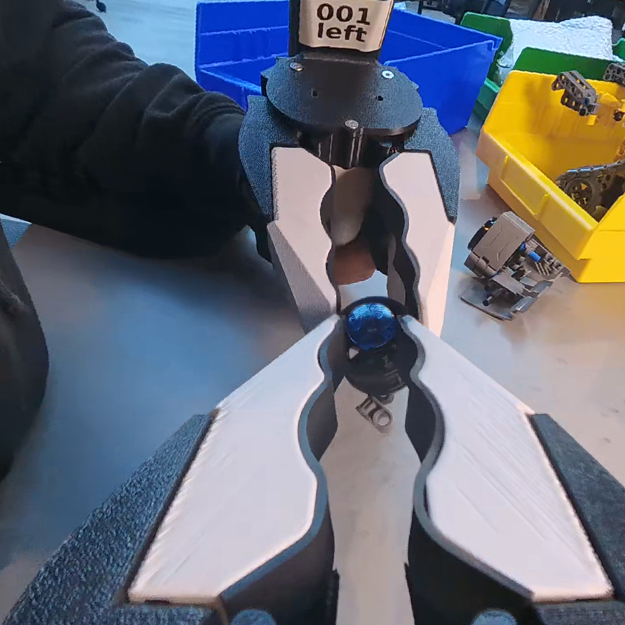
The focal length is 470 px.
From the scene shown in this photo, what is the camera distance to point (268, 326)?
292 mm

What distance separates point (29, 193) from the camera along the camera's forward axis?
0.362m

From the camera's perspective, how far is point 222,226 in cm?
36.4

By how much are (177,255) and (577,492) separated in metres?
0.312

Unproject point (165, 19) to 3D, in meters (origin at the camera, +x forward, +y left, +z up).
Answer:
(4.003, 1.042, 2.139)

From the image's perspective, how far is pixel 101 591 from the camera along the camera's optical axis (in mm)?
64

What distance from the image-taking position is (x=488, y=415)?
8.8cm

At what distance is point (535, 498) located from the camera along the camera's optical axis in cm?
6.9

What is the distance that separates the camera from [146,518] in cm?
7.4

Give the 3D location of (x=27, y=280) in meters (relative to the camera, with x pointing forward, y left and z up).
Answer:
(0.314, 0.168, 0.015)

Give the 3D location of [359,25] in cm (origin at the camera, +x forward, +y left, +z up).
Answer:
(22.5, -2.4, 12.5)

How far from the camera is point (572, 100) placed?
41.6 cm

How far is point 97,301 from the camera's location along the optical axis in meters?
0.302
